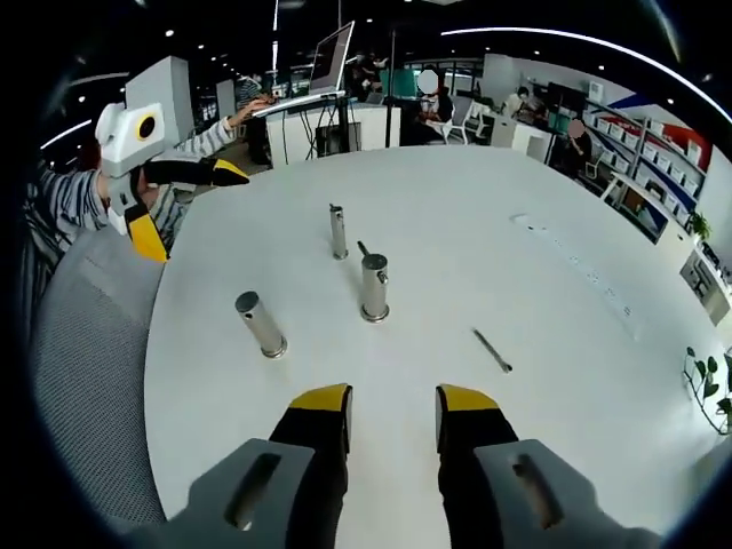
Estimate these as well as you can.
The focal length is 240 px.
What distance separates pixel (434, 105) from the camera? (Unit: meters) 1.945
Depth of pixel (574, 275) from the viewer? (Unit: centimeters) 27.5
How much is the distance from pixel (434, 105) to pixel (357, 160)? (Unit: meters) 2.117
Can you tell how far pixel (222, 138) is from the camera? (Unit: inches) 20.8
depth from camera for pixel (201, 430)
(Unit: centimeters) 13.1
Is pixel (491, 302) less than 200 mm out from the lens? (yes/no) No
